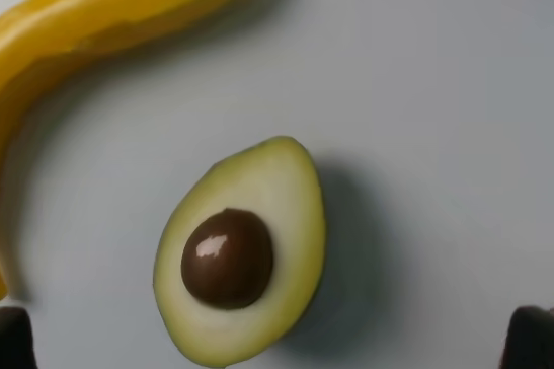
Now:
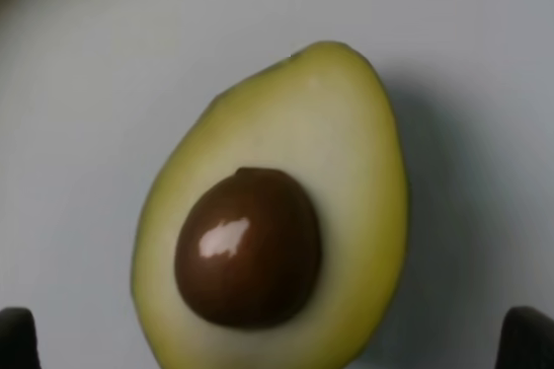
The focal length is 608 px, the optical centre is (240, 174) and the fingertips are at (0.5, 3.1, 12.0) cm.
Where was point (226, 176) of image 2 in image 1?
[216, 212]
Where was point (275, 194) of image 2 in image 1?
[246, 223]
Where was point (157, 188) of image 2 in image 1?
[174, 218]
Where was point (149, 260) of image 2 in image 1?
[165, 263]
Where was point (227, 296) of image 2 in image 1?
[212, 284]
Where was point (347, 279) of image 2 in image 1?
[289, 278]
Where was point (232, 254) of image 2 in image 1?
[215, 255]
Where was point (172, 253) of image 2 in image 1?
[180, 258]
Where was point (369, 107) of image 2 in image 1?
[303, 176]
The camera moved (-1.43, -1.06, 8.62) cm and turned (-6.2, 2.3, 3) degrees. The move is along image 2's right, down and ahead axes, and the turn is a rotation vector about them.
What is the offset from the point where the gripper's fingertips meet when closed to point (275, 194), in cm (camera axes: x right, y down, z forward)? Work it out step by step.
Same point in image 1: (246, 223)
Lens distortion: small
Corrected for the turn = (246, 223) rotated by (6.2, -2.3, -3) degrees = (222, 157)
Parallax in x = 222 - 275 = -53 px
Pixels from centre = 222 - 240 = -18 px
Depth = (focal length * move right - pixels from centre * move ahead) / parallax = (608 * (-1.43) - (-18) * 8.62) / (-53) = (-869.44 - (-155.16)) / (-53) = -714.28 / (-53) = 13.5 cm
Right of the camera = (x - centre x) * depth / focal length = (275 - 240) * 13.5 / 608 = 0.8 cm
Down from the camera = (y - centre y) * depth / focal length = (194 - 174) * 13.5 / 608 = 0.4 cm
Offset = (right, down, depth) - fingertips = (0.8, 0.4, 13.5) - (0.5, 3.1, 12.0) = (0.3, -2.7, 1.5) cm
Would the fingertips close on that exact spot? no
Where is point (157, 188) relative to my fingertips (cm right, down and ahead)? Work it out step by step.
Same point in image 1: (174, 218)
Lens distortion: small
Corrected for the turn = (174, 218) rotated by (6.2, -2.3, -3) degrees = (150, 156)
Parallax in y = 156 - 188 = -32 px
Pixels from centre = 156 - 174 = -18 px
Depth = (focal length * move down - pixels from centre * move ahead) / parallax = (608 * (-1.06) - (-18) * 8.62) / (-32) = (-644.48 - (-155.16)) / (-32) = -489.32 / (-32) = 15.3 cm
Right of the camera = (x - centre x) * depth / focal length = (157 - 240) * 15.3 / 608 = -2.1 cm
Down from the camera = (y - centre y) * depth / focal length = (188 - 174) * 15.3 / 608 = 0.4 cm
Offset = (right, down, depth) - fingertips = (-2.1, 0.4, 15.3) - (0.5, 3.1, 12.0) = (-2.6, -2.7, 3.3) cm
Would the fingertips close on that exact spot? no
